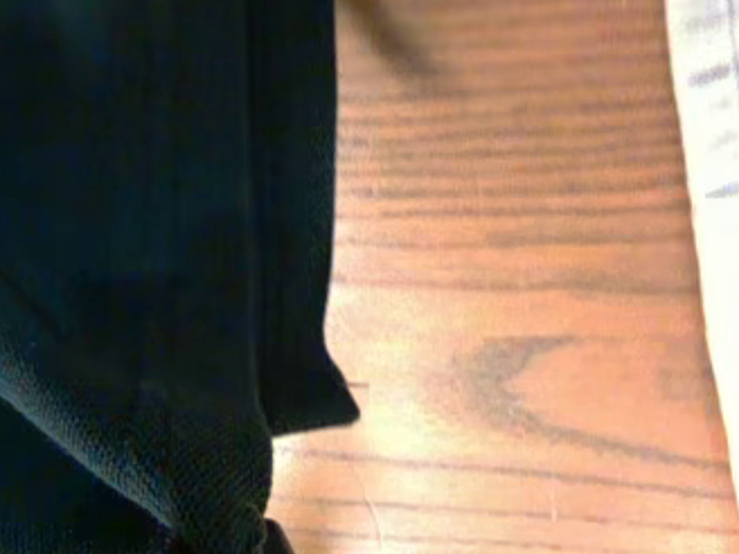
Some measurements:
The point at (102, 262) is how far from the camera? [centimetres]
17.3 cm
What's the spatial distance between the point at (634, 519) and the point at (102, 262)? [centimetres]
20.5 cm
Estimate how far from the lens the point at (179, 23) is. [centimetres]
16.3 cm
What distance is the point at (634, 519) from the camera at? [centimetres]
27.2 cm
